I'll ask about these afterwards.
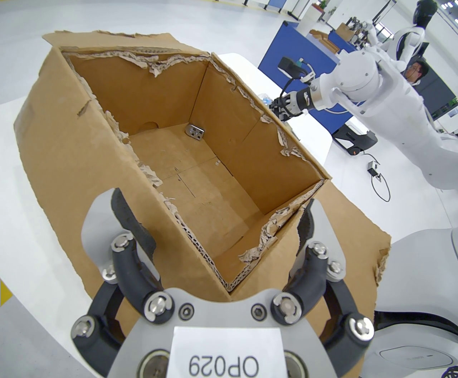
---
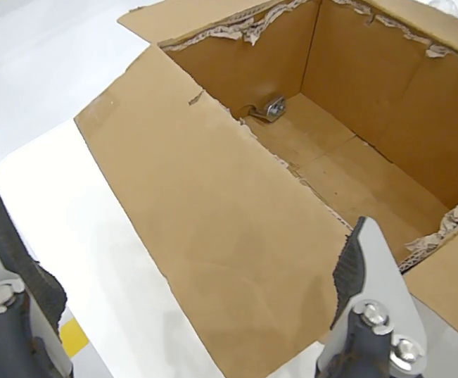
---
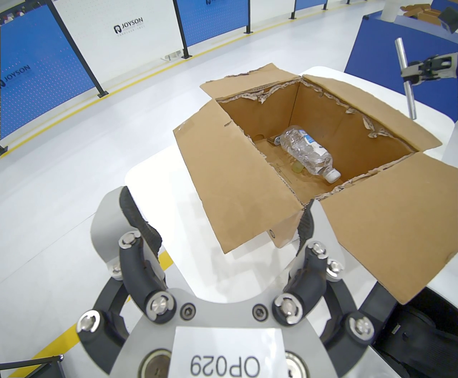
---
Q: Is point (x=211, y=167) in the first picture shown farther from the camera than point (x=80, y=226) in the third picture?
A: No
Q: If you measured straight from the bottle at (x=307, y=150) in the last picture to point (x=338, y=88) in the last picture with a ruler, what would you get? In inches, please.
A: Approximately 5.7 inches
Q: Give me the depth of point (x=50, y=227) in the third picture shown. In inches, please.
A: Approximately 45.2 inches
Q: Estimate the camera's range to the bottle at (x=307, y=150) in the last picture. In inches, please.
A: Approximately 16.3 inches
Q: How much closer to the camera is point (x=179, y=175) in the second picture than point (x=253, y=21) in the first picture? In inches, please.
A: 129.4 inches
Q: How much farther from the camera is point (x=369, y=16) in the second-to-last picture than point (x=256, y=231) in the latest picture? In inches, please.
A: 7.7 inches
